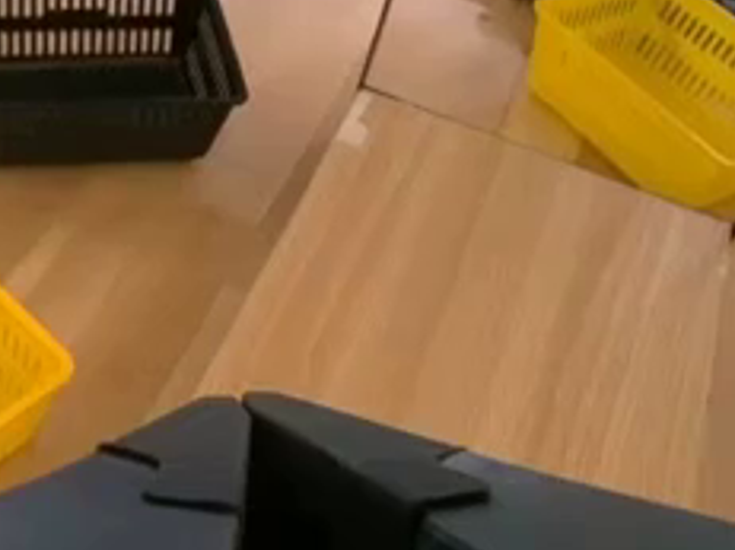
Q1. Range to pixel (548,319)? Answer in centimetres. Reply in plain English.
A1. In this image, the depth of pixel (548,319) is roughly 49.2 centimetres.

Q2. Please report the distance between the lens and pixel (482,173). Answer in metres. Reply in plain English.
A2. From the lens, pixel (482,173) is about 0.545 metres away.

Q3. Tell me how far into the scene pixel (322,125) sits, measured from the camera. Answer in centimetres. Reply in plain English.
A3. Relative to the camera, pixel (322,125) sits at a depth of 60.0 centimetres.

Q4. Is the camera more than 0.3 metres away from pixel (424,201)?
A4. yes

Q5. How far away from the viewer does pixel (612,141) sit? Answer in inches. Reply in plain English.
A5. Pixel (612,141) sits 25.7 inches from the camera.

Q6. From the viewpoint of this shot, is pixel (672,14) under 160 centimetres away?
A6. yes

